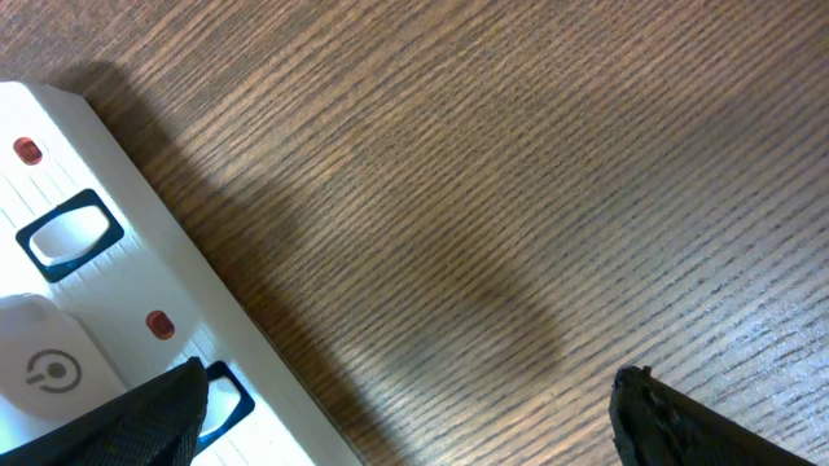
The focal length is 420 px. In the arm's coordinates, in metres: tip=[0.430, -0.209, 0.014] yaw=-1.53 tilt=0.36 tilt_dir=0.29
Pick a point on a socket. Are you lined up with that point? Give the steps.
Socket: at (78, 304)
Where the gripper would land: (418, 349)
Error right in the image ≈ -0.080 m
Error up in the image ≈ 0.016 m
Image right, in the arm's axes = (cos(yaw), sin(yaw)) = (cos(-1.53), sin(-1.53)) = (0.041, -0.999)
Image up, in the arm's axes = (-sin(yaw), cos(yaw)) = (0.999, 0.041)
Move = error right · image right + error up · image up = -0.080 · (0.041, -0.999) + 0.016 · (0.999, 0.041) = (0.013, 0.081) m
Goal = tip + move = (0.430, -0.209) + (0.013, 0.081) = (0.443, -0.128) m
Distance to move = √(0.013² + 0.081²) = 0.082 m
Lined up (within 0.02 m)? 0.082 ≥ 0.02, so no
